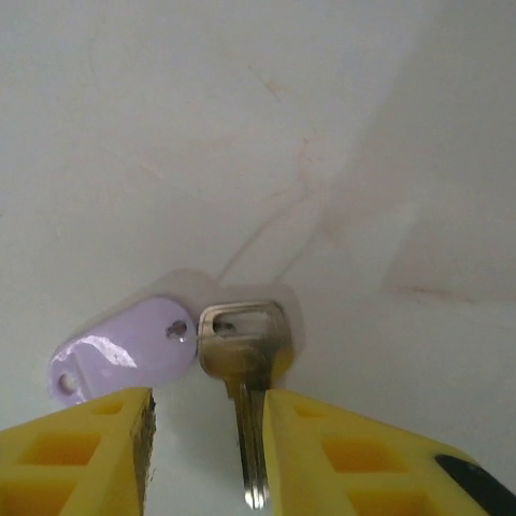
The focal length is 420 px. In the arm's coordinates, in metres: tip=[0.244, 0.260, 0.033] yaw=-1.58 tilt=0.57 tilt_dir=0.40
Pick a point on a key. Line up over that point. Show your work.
Key: at (242, 355)
Going straight down, the gripper lands at: (225, 389)
Gap right in the image ≈ 0.005 m
Gap up in the image ≈ 0.009 m
Image right, in the arm's axes = (cos(yaw), sin(yaw)) = (cos(-1.58), sin(-1.58)) = (-0.009, -1.000)
Image up, in the arm's axes = (-sin(yaw), cos(yaw)) = (1.000, -0.009)
Move = gap right × image right + gap up × image up = 0.005 × (-0.009, -1.000) + 0.009 × (1.000, -0.009) = (0.009, -0.005) m
Goal = tip + move = (0.244, 0.260) + (0.009, -0.005) = (0.253, 0.255) m
Distance to move = √(0.009² + (-0.005)²) = 0.010 m
Lined up before the move (within 0.02 m)? 0.010 < 0.02, so yes
